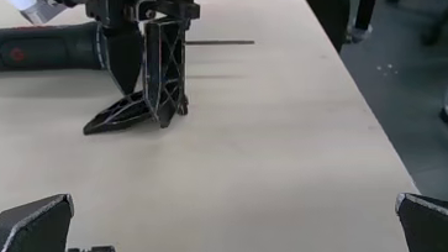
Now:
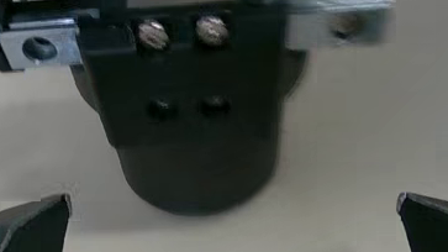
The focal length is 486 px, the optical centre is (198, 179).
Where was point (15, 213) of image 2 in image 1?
on the gripper
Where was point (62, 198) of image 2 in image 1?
on the gripper
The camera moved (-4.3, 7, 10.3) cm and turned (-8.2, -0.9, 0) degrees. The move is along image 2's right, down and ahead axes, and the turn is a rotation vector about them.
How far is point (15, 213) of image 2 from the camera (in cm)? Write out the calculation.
Same point in image 1: it moves with the camera, so can't triangulate
Estimated depth ≈ 8.5 cm
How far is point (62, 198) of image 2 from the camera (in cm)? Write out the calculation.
Same point in image 1: it moves with the camera, so can't triangulate
Estimated depth ≈ 9.4 cm
